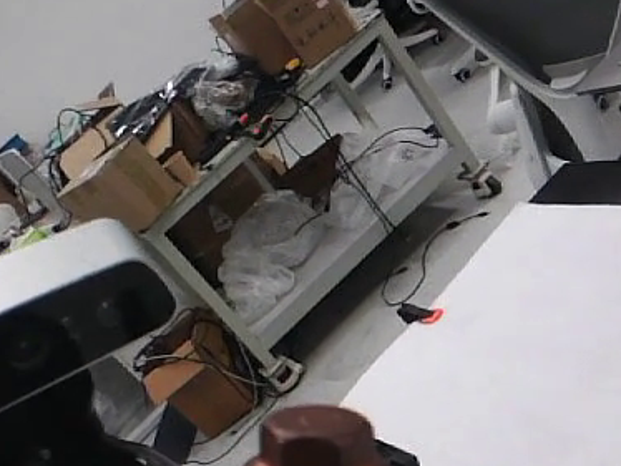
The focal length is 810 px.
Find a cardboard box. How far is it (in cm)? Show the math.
Position in the image: (125, 188)
Opposite edges: (91, 164), (149, 223)
Size in pixels = sqrt((149 - 91)^2 + (223 - 164)^2) = 83 px
True size: about 20.8 cm
Depth = focal length * true size / size in pixels = 810 * 20.8 / 83 = 203.0 cm
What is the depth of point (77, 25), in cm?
303.6
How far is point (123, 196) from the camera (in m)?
2.02
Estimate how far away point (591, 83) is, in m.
0.80
